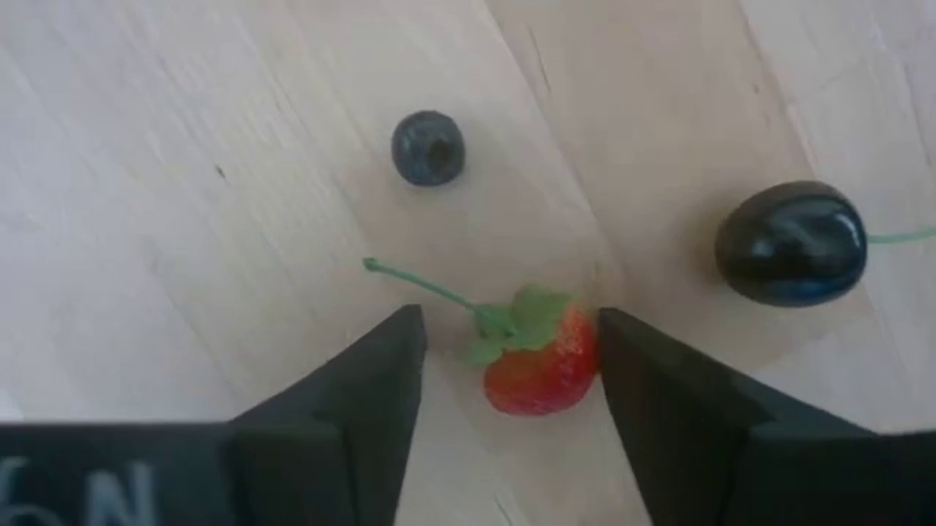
The breadth of the small blueberry @ (426,149) is about 0.015 metres.
From where the picture was taken, the glossy dark berry @ (791,240) is about 0.087 metres away.
The z-distance from the camera to the small blueberry @ (426,149) is 0.097 metres.
The small strawberry @ (540,363) is at a depth of 0.096 metres.
